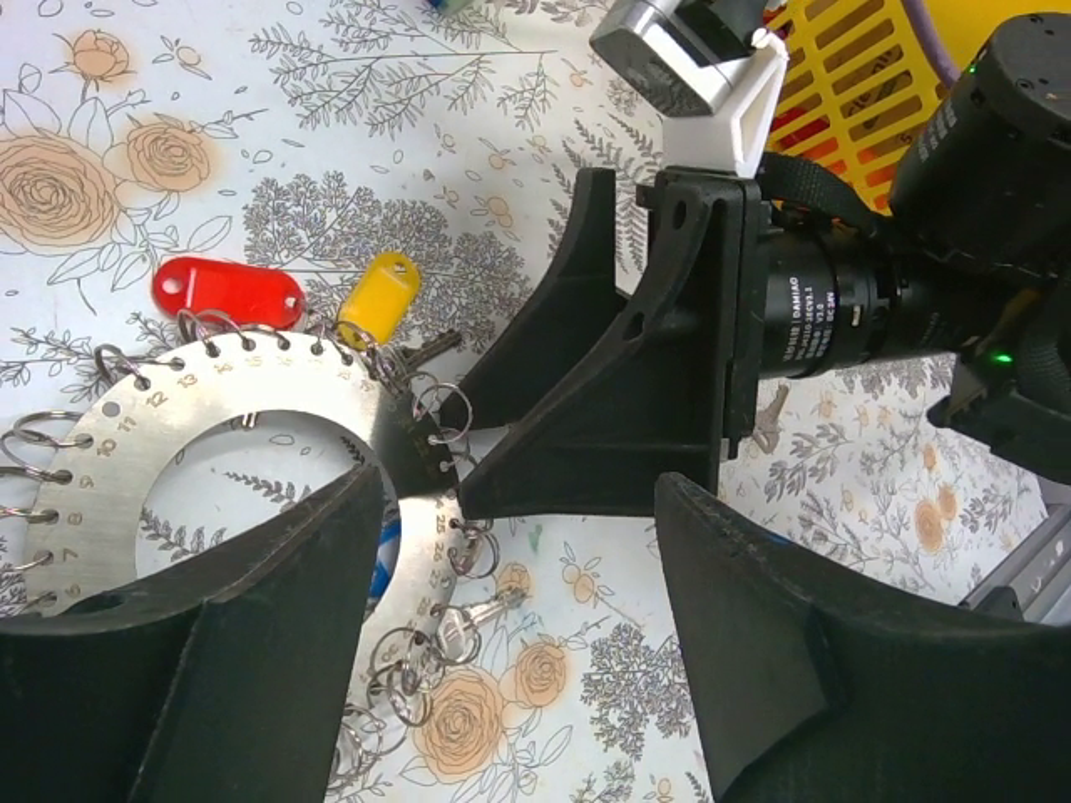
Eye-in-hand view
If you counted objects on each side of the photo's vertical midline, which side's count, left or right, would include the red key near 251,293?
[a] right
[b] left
b
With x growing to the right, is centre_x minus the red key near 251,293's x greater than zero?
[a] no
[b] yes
b
